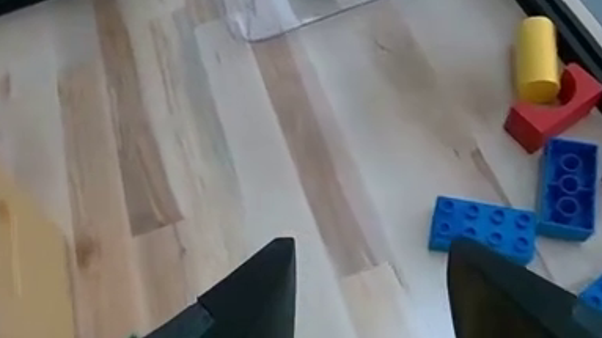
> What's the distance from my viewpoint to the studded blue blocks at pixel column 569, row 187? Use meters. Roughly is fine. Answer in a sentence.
The distance between the camera and the studded blue blocks at pixel column 569, row 187 comes out to 0.33 m.
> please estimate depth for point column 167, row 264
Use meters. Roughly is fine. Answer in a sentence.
The distance from the camera to point column 167, row 264 is 0.36 m.
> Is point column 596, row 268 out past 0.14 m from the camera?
Yes
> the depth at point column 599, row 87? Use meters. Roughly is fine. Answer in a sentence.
The depth at point column 599, row 87 is 0.34 m.
